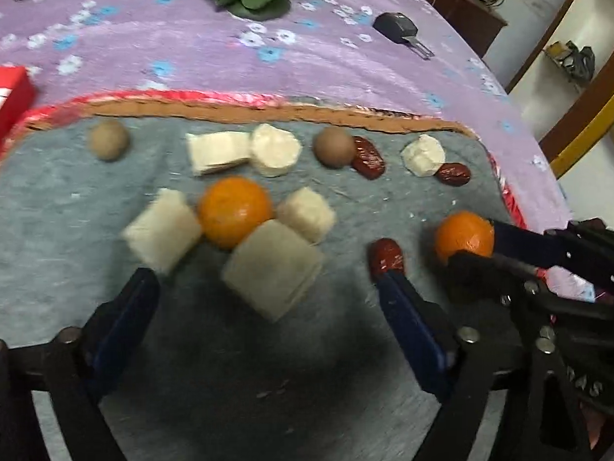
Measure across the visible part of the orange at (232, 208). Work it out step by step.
Actual span: about 3.2 cm
Edge pixels: (203, 231), (261, 186)
Apparent span = sqrt((261 - 203)^2 + (231 - 186)^2) = 73 px
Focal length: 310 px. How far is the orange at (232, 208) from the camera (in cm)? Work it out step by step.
Distance = focal length * actual span / apparent span = 310 * 3.2 / 73 = 13.6 cm
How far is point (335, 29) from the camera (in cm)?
30.9
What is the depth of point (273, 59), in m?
0.240
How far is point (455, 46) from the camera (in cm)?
38.3
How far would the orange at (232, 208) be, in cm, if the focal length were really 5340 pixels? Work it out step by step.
Distance = focal length * actual span / apparent span = 5340 * 3.2 / 73 = 234.1 cm
